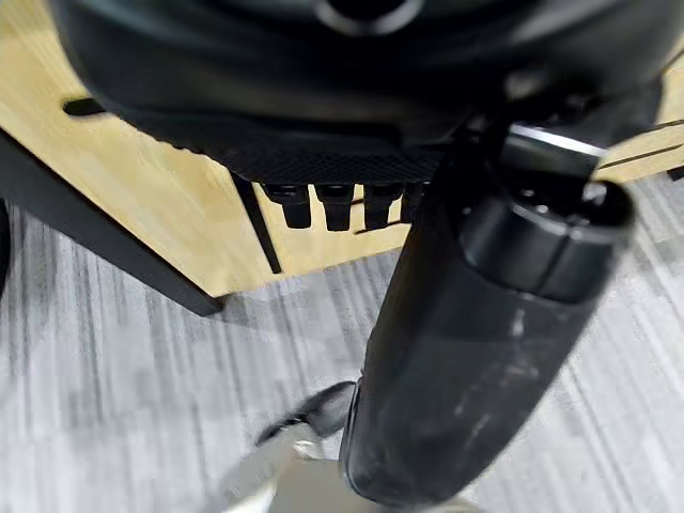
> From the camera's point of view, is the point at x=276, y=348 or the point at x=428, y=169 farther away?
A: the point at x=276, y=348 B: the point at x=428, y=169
A
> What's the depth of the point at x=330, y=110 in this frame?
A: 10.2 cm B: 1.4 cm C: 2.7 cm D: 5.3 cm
D
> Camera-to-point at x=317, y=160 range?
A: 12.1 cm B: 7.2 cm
B
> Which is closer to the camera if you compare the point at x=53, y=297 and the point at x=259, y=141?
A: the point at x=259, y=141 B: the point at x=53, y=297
A
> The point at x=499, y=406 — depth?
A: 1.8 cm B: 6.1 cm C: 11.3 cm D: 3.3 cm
B
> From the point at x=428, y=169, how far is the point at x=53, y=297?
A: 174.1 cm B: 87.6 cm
B
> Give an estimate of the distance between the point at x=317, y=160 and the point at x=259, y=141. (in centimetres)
1.4 cm.
